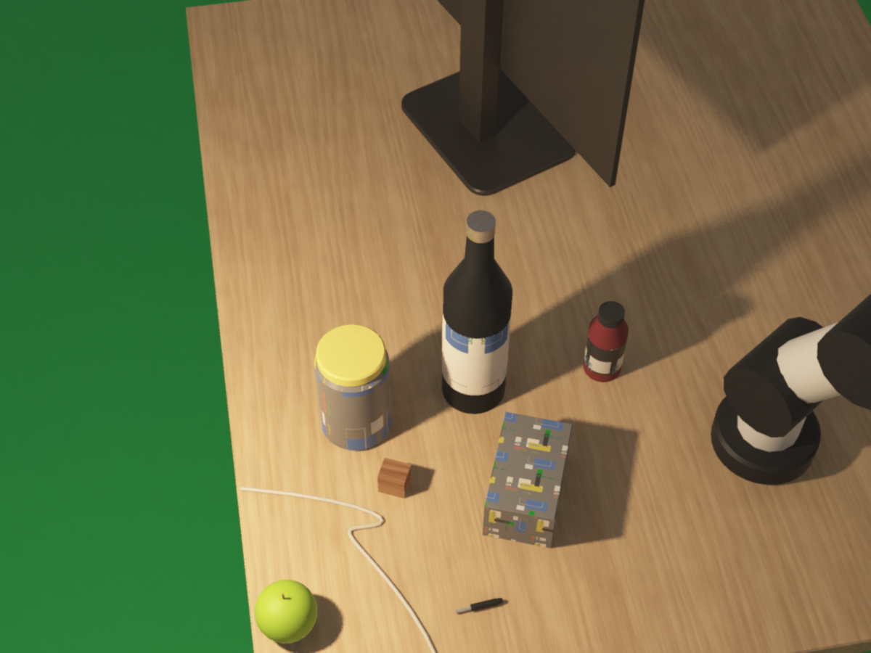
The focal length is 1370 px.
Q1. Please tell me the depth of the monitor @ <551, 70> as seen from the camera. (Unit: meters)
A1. About 1.66 m from the camera.

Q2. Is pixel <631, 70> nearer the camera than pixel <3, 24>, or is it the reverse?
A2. Pretty sure it's pixel <631, 70>.

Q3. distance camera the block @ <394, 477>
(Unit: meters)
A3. Depth: 1.53 m.

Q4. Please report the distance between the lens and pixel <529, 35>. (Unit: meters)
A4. Maybe 1.67 m.

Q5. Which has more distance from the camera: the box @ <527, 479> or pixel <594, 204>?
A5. It would be pixel <594, 204>.

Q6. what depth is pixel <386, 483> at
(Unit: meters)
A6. The depth is 1.54 m.

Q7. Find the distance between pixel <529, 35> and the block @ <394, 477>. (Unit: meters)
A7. approx 0.57 m

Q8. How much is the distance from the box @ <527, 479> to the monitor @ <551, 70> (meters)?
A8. That's roughly 0.51 m.

